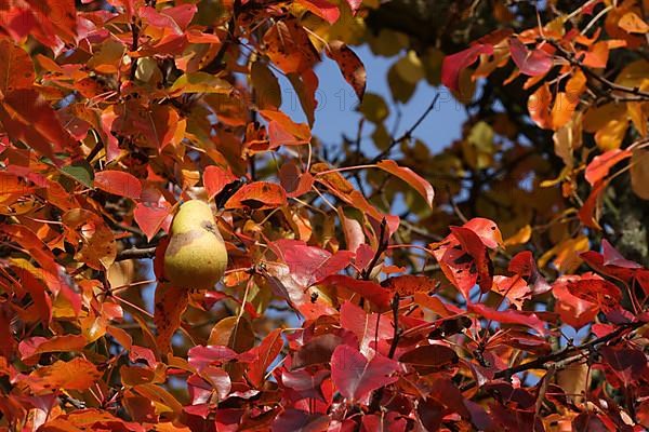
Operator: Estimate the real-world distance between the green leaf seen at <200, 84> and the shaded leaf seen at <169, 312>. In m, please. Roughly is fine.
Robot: 0.25 m
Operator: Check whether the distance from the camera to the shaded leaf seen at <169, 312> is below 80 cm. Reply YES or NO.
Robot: NO
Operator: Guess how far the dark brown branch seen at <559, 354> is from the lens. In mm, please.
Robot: 1540 mm
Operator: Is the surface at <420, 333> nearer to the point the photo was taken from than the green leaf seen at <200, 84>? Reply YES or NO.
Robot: YES
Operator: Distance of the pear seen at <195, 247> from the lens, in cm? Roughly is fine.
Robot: 155 cm
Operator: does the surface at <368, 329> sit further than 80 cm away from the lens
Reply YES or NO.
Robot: YES
